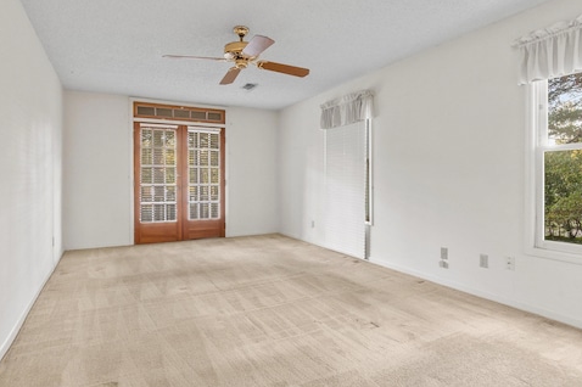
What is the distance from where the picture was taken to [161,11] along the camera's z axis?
2.92 m

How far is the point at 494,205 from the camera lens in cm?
331

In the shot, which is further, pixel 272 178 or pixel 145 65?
pixel 272 178

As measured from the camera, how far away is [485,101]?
3373mm

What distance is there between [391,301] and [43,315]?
122 inches

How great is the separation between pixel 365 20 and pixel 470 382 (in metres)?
2.93

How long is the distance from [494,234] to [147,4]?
12.2ft

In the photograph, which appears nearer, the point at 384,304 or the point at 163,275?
the point at 384,304

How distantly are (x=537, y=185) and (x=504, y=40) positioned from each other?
1.36 metres

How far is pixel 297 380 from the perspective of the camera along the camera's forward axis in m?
2.03

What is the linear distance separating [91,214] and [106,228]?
0.32 m

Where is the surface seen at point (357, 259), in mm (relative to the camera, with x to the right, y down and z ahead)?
(940, 945, 4951)

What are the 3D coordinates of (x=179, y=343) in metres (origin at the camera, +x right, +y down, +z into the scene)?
(-0.79, 1.07, 2.45)

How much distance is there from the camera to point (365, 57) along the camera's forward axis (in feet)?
13.7

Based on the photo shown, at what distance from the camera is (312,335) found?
2.61 m

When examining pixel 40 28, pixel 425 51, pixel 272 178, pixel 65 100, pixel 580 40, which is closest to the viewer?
pixel 580 40

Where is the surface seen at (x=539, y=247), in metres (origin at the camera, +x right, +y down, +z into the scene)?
(2.15, 0.47, 3.04)

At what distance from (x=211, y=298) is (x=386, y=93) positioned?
131 inches

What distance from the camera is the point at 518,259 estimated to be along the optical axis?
314 cm

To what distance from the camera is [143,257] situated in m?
5.14

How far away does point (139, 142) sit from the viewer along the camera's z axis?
6107 millimetres

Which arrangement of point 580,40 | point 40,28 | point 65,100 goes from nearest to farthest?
point 580,40 < point 40,28 < point 65,100

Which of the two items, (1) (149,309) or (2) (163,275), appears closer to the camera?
(1) (149,309)
